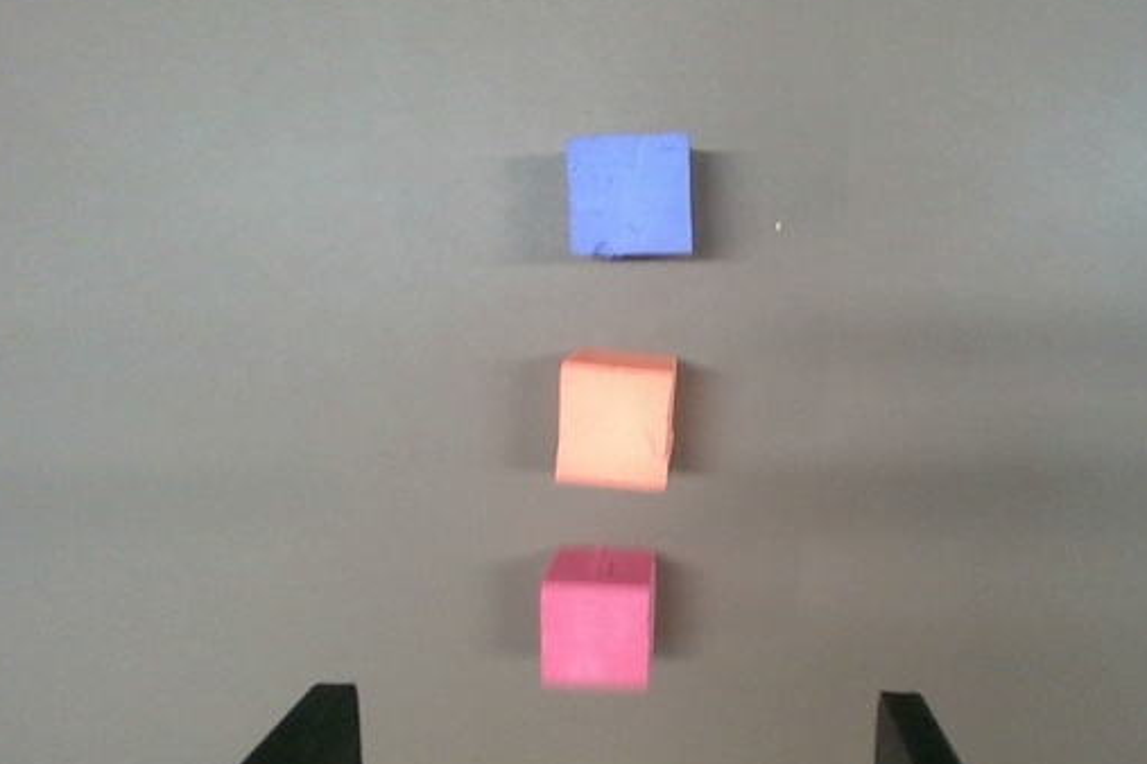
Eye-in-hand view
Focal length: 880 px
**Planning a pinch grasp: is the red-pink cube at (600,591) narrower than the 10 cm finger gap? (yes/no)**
yes

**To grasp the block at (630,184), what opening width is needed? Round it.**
~6 cm

